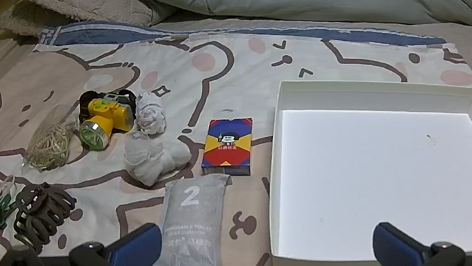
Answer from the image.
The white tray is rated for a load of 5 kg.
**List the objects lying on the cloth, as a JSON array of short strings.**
["yellow and black headlamp", "clear bag of rubber bands", "two bunched-up white plastic or cloth bundles", "dark hair claw clip", "small red, blue and yellow box", "grey packet", "white tray"]

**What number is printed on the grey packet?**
A white 2

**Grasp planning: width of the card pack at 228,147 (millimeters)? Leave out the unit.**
59

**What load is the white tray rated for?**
5 kg

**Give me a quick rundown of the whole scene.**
An open white tray sits empty on the right of a pale cloth printed with cartoon animals. To its left is a loose group of small items, including a yellow headlamp, a colourful little box, a grey packet, a dark claw clip and some white bundles. Dark blue gripper tips poke in at the bottom edge.

